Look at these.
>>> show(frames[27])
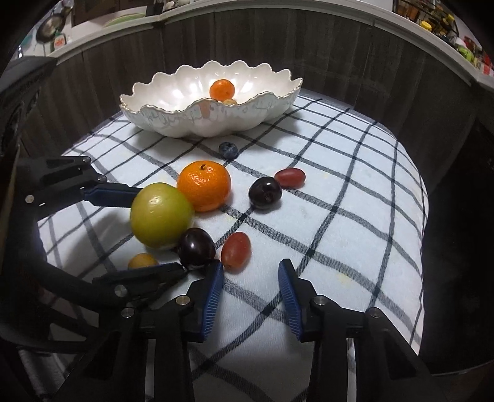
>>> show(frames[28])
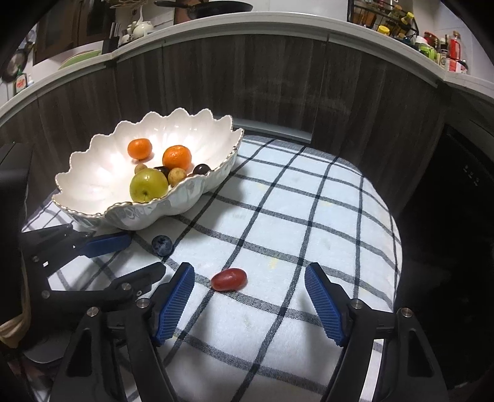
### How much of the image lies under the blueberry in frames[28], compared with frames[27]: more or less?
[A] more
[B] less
[B] less

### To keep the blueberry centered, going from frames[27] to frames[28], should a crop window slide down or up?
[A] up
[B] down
[B] down

